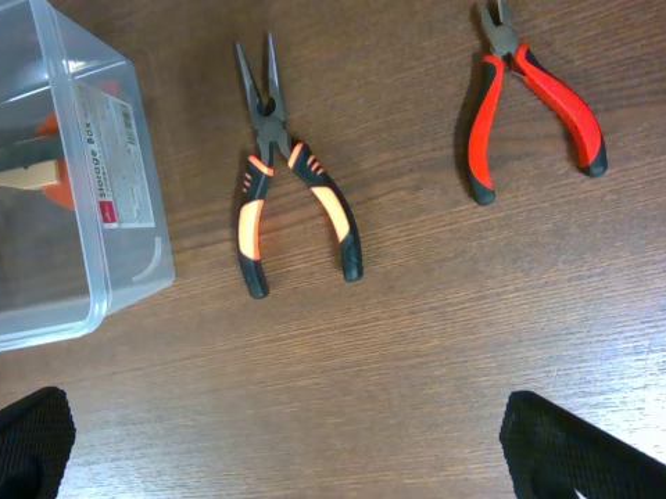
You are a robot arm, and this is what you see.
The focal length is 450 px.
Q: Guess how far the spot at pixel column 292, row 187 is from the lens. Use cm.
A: Somewhere near 29 centimeters.
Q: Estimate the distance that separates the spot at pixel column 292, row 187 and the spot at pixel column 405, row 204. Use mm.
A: Roughly 73 millimeters.
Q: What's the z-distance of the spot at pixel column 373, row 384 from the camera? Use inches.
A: The spot at pixel column 373, row 384 sits about 12 inches away.
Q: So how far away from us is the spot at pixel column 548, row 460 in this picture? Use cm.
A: Roughly 8 centimeters from the viewpoint.
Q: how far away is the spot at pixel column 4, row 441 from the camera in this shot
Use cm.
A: Maybe 7 centimeters.
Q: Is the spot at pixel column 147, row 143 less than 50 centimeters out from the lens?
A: yes
